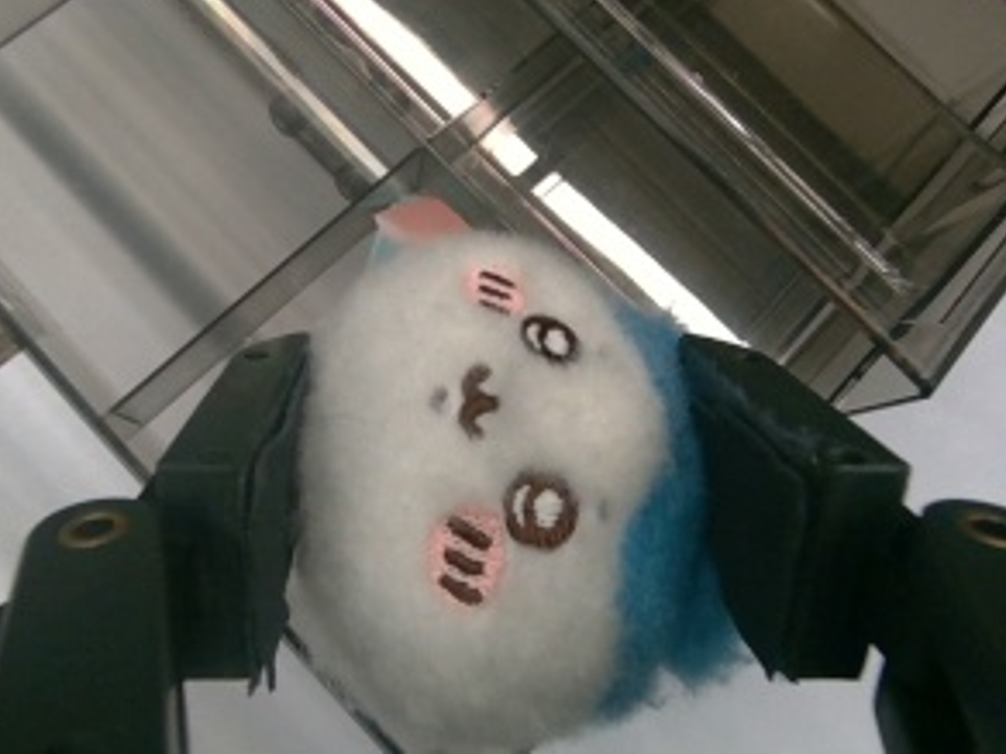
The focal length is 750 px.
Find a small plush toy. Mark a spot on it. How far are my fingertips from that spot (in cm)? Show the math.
Where the fingertips would meet: pixel (488, 384), depth ≈ 11.2 cm
Small plush toy: pixel (504, 593), depth ≈ 6.6 cm
Forward = object depth - fingertip depth = 6.6 - 11.2 = -4.6 cm
Right of the fingertips ≈ -0.2 cm
Down from the fingertips ≈ 1.6 cm
Straight-line distance = √(forward² + right² + down²) = √((-4.6)² + (-0.2)² + 1.6²) = 4.9 cm
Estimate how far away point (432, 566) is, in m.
0.066
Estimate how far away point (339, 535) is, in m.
0.069
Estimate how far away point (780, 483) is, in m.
0.067
